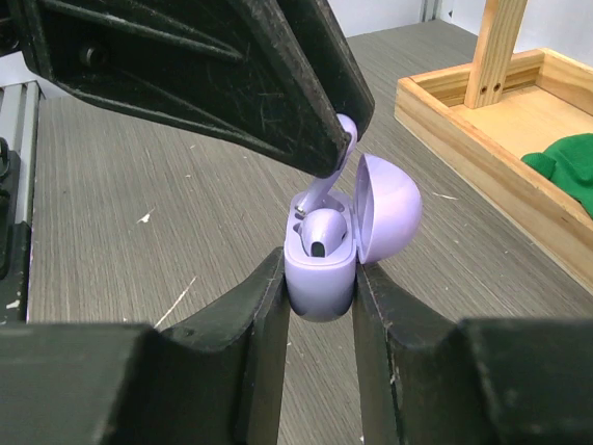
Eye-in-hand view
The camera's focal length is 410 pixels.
Question: What's the distance from my viewpoint to the lilac earbud at <324, 229>? Roughly is fine. Don't use digits.
Answer: Four inches

Question: How far does the camera sit from the lilac charging case at <384, 213>? Roughly is fine. Don't use digits.
Answer: Four inches

